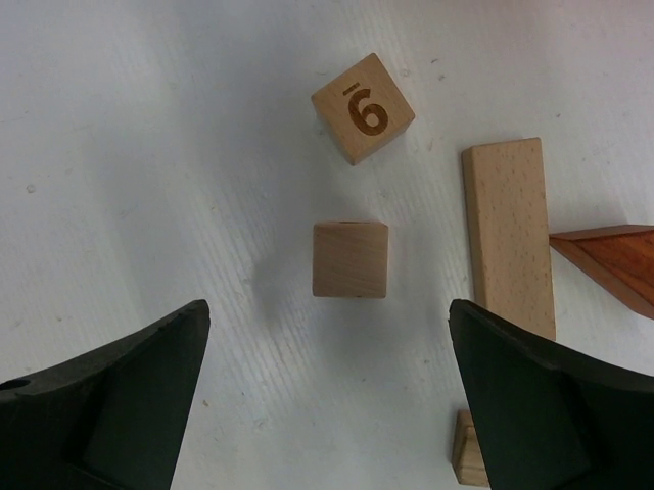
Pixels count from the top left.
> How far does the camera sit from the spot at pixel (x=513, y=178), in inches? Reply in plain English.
The depth of the spot at pixel (x=513, y=178) is 6.7 in.
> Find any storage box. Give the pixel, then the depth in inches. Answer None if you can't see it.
None
